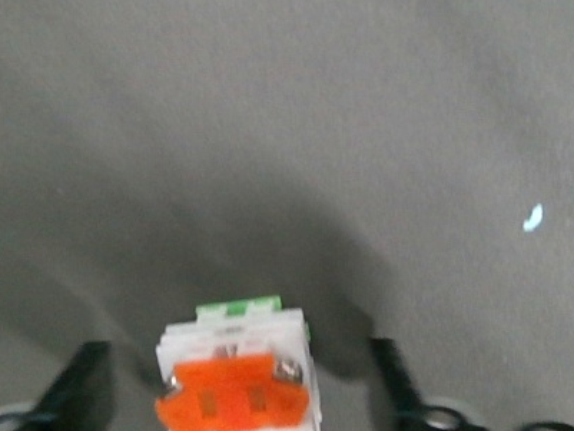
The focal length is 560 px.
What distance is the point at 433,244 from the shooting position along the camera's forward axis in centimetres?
14.8

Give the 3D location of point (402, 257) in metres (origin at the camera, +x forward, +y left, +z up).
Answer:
(0.150, -0.031, -0.011)

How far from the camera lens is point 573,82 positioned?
5.24 inches

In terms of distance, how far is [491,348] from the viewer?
15.8 cm

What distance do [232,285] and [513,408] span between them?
8.8cm

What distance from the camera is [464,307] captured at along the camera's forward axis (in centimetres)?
15.4

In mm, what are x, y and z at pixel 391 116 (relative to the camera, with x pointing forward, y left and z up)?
(138, -26, 25)

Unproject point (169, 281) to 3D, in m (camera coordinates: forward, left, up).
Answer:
(0.156, 0.033, -0.018)

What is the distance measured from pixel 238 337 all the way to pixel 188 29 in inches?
2.99

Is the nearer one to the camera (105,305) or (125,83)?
(125,83)

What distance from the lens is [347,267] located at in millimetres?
152

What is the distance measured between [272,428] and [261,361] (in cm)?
1.6

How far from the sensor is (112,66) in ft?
0.45

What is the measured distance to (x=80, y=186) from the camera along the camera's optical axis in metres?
0.15

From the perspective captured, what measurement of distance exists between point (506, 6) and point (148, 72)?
8.8 cm

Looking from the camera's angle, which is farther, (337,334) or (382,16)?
(337,334)

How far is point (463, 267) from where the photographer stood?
0.15 m

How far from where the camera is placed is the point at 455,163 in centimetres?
14.1

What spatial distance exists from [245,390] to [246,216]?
0.143 feet

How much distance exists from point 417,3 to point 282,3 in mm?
32
